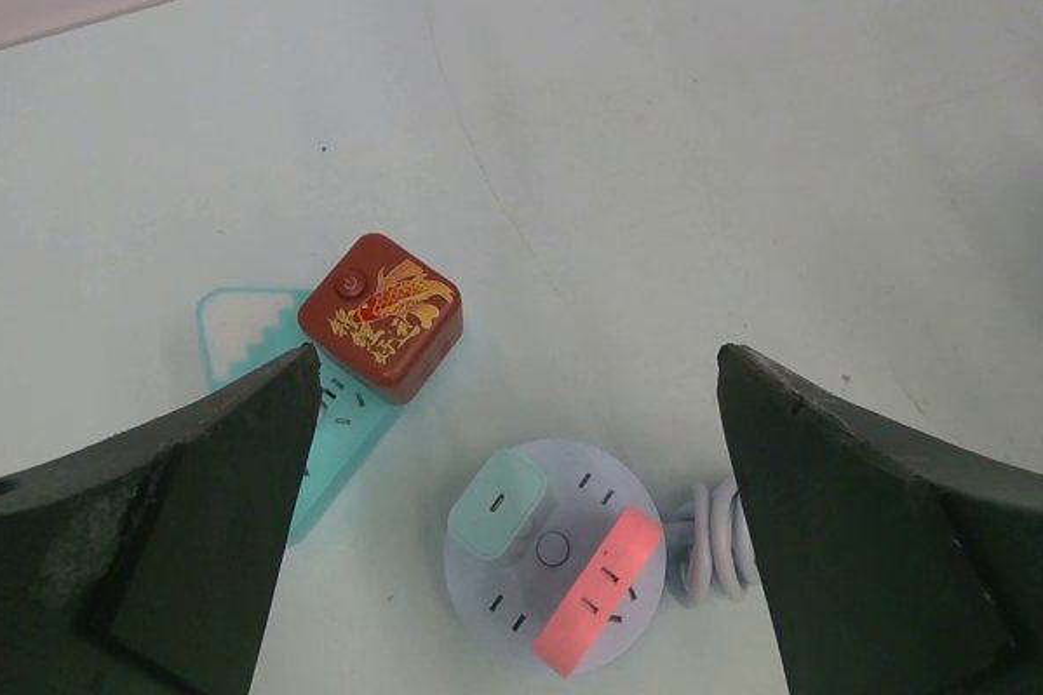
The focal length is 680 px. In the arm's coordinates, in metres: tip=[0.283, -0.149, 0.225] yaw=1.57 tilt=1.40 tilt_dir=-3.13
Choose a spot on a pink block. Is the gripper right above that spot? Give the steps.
Pink block: pixel (598, 591)
Going straight down, the gripper lands at: (560, 519)
Offset right in the image ≈ 0.015 m
Offset up in the image ≈ -0.035 m
Image right, in the arm's axes = (cos(yaw), sin(yaw)) = (cos(1.57), sin(1.57)) = (0.001, 1.000)
Image up, in the arm's axes = (-sin(yaw), cos(yaw)) = (-1.000, 0.001)
Move = offset right · image right + offset up · image up = 0.015 · (0.001, 1.000) + (-0.035) · (-1.000, 0.001) = (0.035, 0.015) m
Target = tip + move = (0.283, -0.149) + (0.035, 0.015) = (0.318, -0.134) m
Length of the move = √(0.035² + 0.015²) = 0.038 m
Lined up (within 0.02 m)? 0.038 ≥ 0.02, so no
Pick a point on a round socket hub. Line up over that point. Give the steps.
Round socket hub: pixel (554, 556)
Going straight down, the gripper lands at: (560, 519)
Offset right in the image ≈ -0.003 m
Offset up in the image ≈ -0.016 m
Image right, in the arm's axes = (cos(yaw), sin(yaw)) = (cos(1.57), sin(1.57)) = (0.001, 1.000)
Image up, in the arm's axes = (-sin(yaw), cos(yaw)) = (-1.000, 0.001)
Move = offset right · image right + offset up · image up = -0.003 · (0.001, 1.000) + (-0.016) · (-1.000, 0.001) = (0.016, -0.003) m
Target = tip + move = (0.283, -0.149) + (0.016, -0.003) = (0.299, -0.152) m
Length of the move = √(0.016² + (-0.003)²) = 0.016 m
Lined up before the move (within 0.02 m)? 0.016 < 0.02, so yes
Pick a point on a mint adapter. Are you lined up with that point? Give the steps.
Mint adapter: pixel (495, 516)
Going straight down, the gripper lands at: (560, 519)
Offset right in the image ≈ -0.024 m
Offset up in the image ≈ -0.005 m
Image right, in the arm's axes = (cos(yaw), sin(yaw)) = (cos(1.57), sin(1.57)) = (0.001, 1.000)
Image up, in the arm's axes = (-sin(yaw), cos(yaw)) = (-1.000, 0.001)
Move = offset right · image right + offset up · image up = -0.024 · (0.001, 1.000) + (-0.005) · (-1.000, 0.001) = (0.005, -0.024) m
Target = tip + move = (0.283, -0.149) + (0.005, -0.024) = (0.288, -0.173) m
Length of the move = √(0.005² + (-0.024)²) = 0.025 m
Lined up (within 0.02 m)? 0.025 ≥ 0.02, so no
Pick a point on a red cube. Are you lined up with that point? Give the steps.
Red cube: pixel (380, 316)
Going straight down, the gripper lands at: (560, 519)
Offset right in the image ≈ -0.073 m
Offset up in the image ≈ 0.076 m
Image right, in the arm's axes = (cos(yaw), sin(yaw)) = (cos(1.57), sin(1.57)) = (0.001, 1.000)
Image up, in the arm's axes = (-sin(yaw), cos(yaw)) = (-1.000, 0.001)
Move = offset right · image right + offset up · image up = -0.073 · (0.001, 1.000) + 0.076 · (-1.000, 0.001) = (-0.076, -0.073) m
Target = tip + move = (0.283, -0.149) + (-0.076, -0.073) = (0.207, -0.222) m
Length of the move = √((-0.076)² + (-0.073)²) = 0.105 m
Lined up (within 0.02 m)? 0.105 ≥ 0.02, so no
